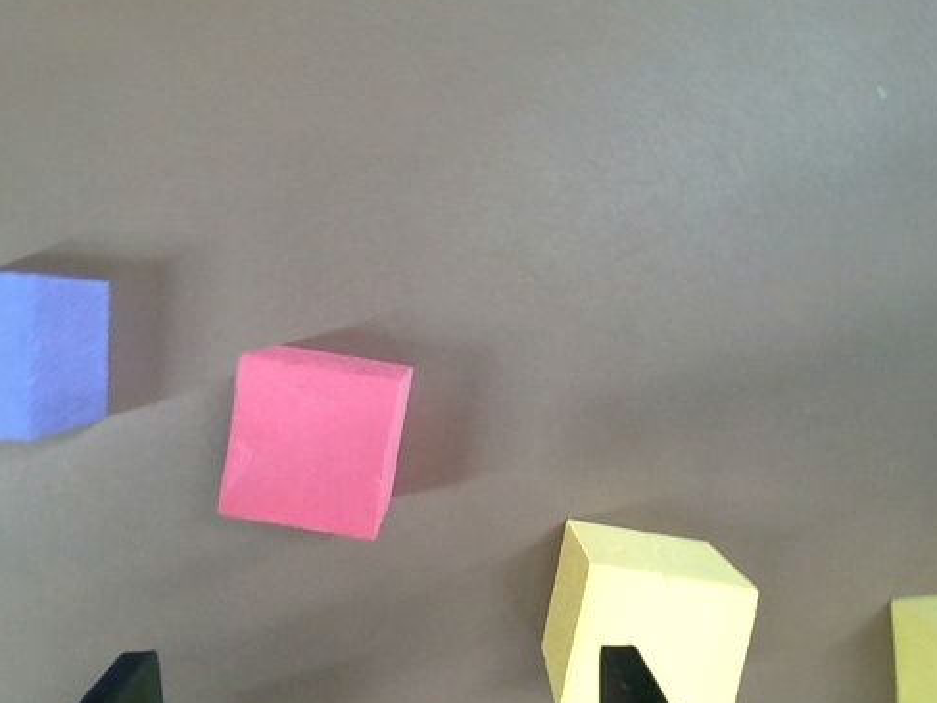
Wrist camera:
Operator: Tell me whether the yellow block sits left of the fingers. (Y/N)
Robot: N
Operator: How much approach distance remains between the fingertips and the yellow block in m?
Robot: 0.100 m
